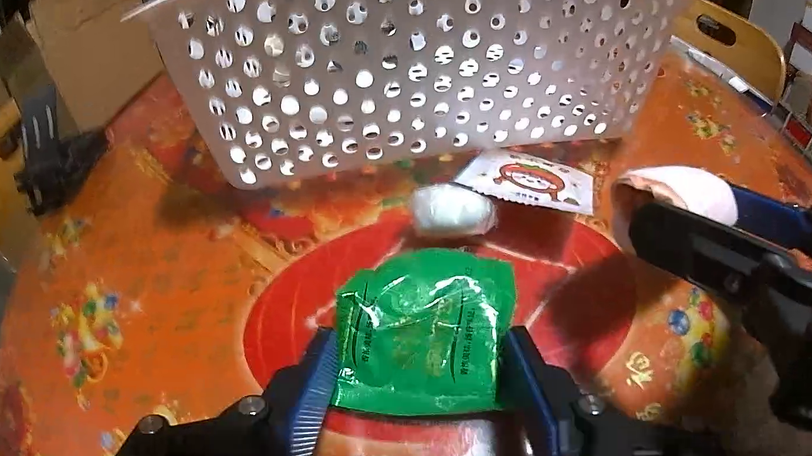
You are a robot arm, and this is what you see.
<question>Flicking between left and right images of a stereo camera here, which would appear to jump more: the green plastic packet seen at (423, 334) or the tomato cartoon?</question>
<answer>the green plastic packet</answer>
<question>If you rotated this photo by 180 degrees, would the green plastic packet seen at (423, 334) be the lower of the two, compared with the tomato cartoon?</question>
<answer>no</answer>
